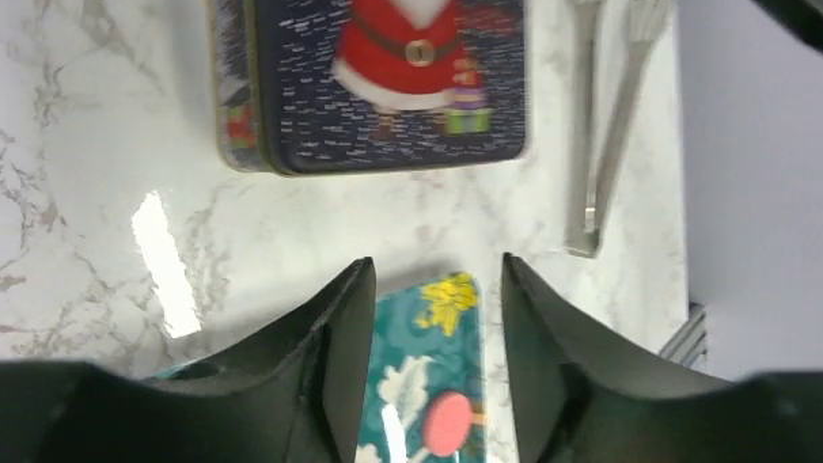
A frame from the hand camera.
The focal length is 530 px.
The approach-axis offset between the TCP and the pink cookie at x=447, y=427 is 0.037 meters.
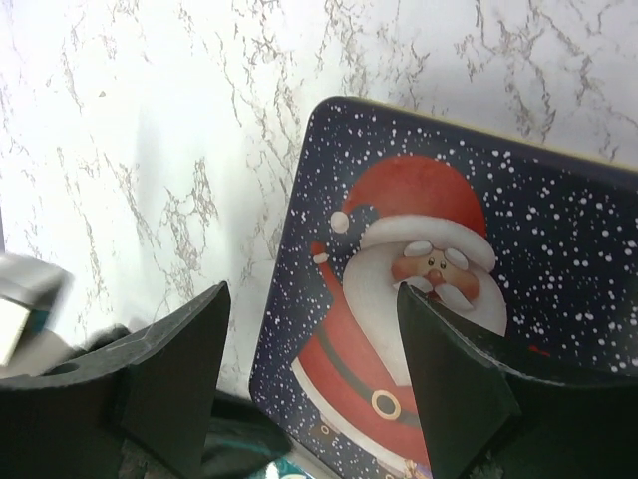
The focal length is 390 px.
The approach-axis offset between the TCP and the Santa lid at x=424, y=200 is 0.022 meters.
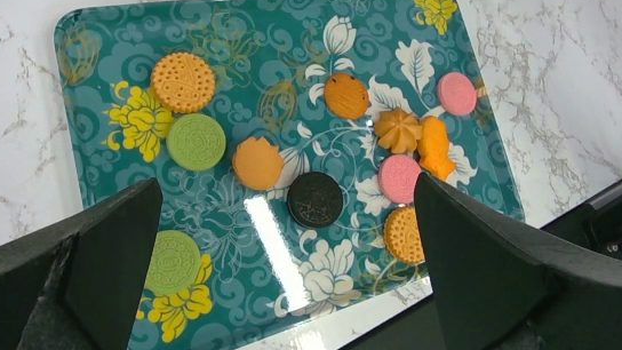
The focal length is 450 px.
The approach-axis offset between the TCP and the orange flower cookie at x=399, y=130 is 0.168 meters.
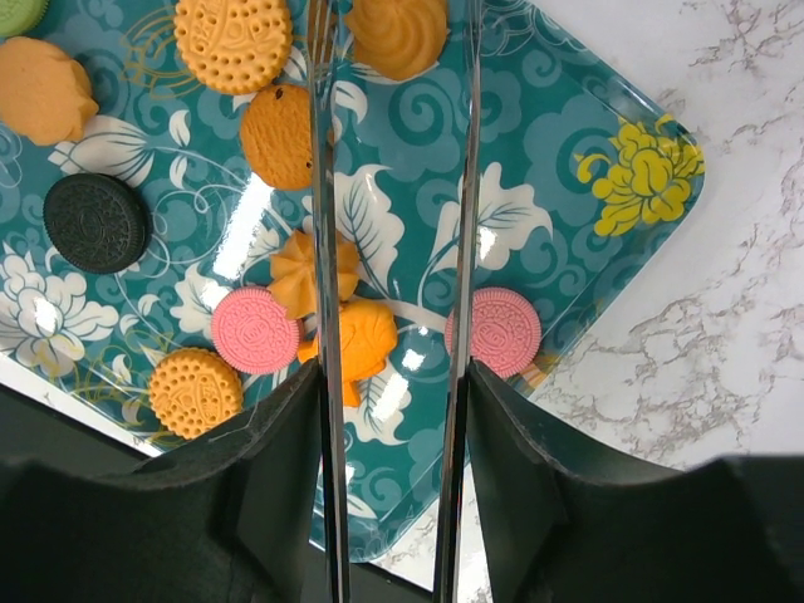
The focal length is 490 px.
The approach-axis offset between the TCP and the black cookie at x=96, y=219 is 0.090 meters.
